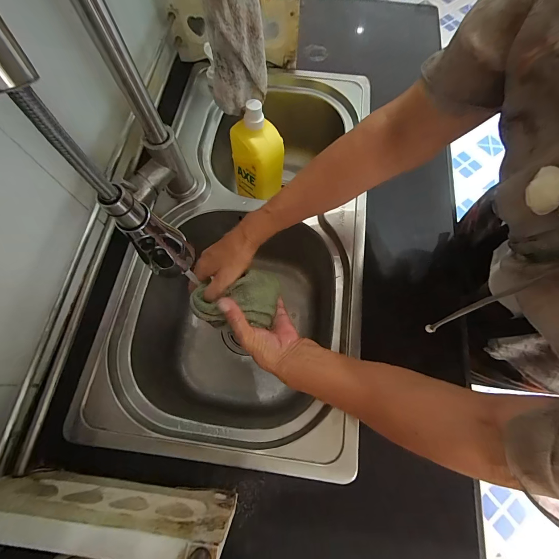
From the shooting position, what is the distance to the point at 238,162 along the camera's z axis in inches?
22.00

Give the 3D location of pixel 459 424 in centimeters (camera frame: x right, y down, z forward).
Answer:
(16.1, 12.9, 25.4)

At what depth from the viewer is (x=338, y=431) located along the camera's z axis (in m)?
0.363

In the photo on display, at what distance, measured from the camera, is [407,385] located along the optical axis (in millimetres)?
291

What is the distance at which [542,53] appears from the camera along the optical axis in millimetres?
181

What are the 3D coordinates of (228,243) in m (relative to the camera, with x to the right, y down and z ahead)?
(-0.069, -0.049, 0.387)

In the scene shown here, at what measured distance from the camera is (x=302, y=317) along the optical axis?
2.036ft

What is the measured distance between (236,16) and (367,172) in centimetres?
25.2

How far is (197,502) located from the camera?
0.998ft

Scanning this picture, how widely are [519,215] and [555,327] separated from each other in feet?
0.310

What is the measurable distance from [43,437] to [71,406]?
1.65 inches

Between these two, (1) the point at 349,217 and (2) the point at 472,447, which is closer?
(2) the point at 472,447

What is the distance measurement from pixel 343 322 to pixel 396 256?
0.997 feet

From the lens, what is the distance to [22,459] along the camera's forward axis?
315 millimetres

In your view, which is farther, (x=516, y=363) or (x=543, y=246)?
(x=516, y=363)

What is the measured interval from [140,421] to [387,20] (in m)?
0.936

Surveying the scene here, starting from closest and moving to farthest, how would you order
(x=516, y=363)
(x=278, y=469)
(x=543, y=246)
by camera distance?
(x=543, y=246), (x=278, y=469), (x=516, y=363)

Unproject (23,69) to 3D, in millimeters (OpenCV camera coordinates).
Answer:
(-111, -91, 124)

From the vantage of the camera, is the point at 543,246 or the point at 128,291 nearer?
the point at 543,246

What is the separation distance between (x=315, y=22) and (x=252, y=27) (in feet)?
1.244

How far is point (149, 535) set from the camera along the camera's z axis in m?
0.234

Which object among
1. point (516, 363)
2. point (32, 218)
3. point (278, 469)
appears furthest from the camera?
point (32, 218)

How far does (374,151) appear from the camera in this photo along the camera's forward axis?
33.6 cm
